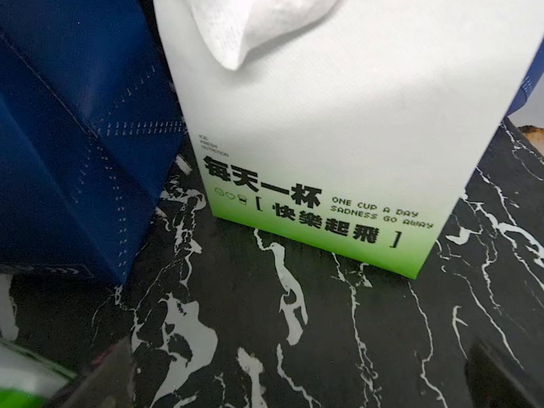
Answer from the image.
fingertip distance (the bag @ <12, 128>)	11 cm
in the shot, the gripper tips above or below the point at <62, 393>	above
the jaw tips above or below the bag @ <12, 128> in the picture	below
